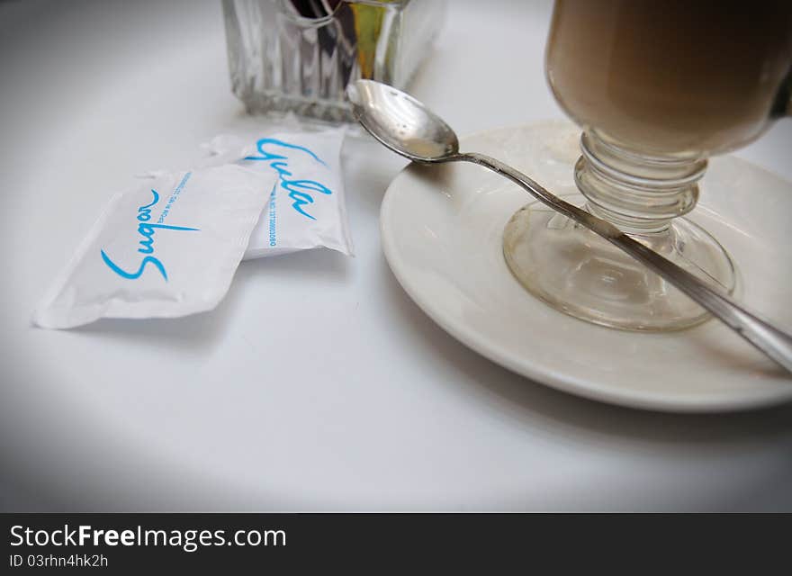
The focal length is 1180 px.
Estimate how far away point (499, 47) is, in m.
0.523
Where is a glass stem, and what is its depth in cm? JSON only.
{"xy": [635, 184], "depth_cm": 33.4}
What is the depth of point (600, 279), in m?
0.343
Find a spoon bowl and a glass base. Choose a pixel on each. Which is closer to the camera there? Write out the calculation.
Spoon bowl: at (402, 122), depth ≈ 39.4 cm
Glass base: at (611, 270), depth ≈ 34.7 cm
Depths: 34.7 < 39.4
Answer: glass base
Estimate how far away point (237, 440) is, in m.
0.302
